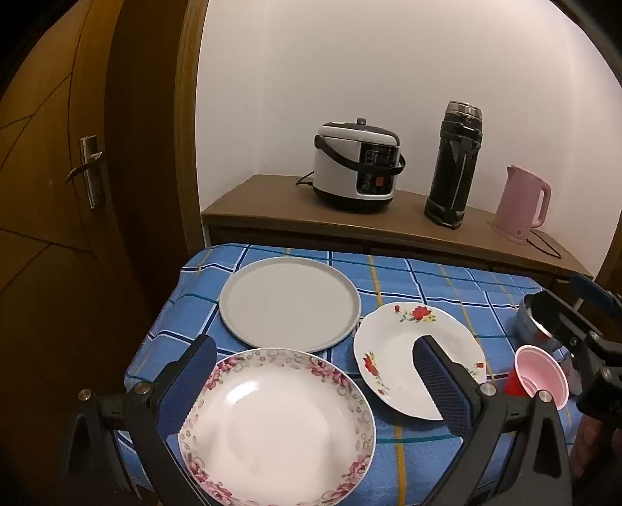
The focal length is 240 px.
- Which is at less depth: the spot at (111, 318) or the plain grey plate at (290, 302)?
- The plain grey plate at (290, 302).
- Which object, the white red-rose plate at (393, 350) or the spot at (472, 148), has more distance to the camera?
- The spot at (472, 148).
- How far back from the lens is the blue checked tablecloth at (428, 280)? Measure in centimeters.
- Approx. 41.2 cm.
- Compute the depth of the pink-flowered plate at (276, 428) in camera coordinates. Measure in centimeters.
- Approx. 18.6 cm.
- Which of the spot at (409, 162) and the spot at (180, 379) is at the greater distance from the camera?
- The spot at (409, 162).
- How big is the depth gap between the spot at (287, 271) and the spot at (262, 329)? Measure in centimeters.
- Approx. 11.0 cm.
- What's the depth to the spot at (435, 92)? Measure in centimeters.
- Approx. 59.1 cm.
